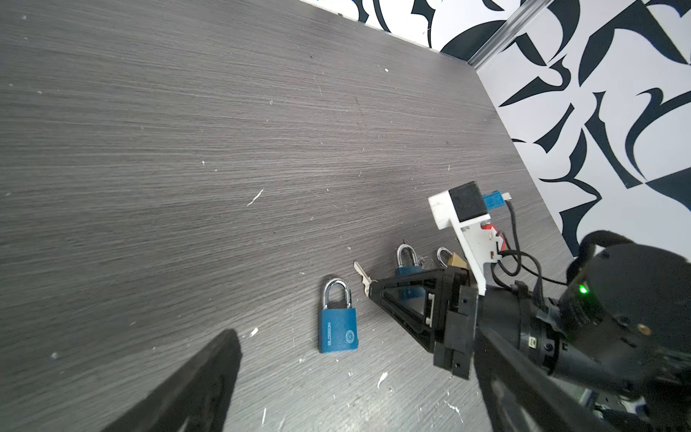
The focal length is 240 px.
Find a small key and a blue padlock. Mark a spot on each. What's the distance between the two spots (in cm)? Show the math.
Small key: at (368, 281), depth ≈ 27.5 cm
Blue padlock: at (337, 320), depth ≈ 22.9 cm
Difference across the image ≈ 3.9 cm
Depth difference = 27.5 − 22.9 = 4.6 cm
Total distance = √(difference across the image² + depth difference²) = √(3.9² + 4.6²) = 6.0 cm
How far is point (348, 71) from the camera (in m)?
0.407
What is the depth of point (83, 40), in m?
0.223
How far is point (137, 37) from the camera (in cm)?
24.9
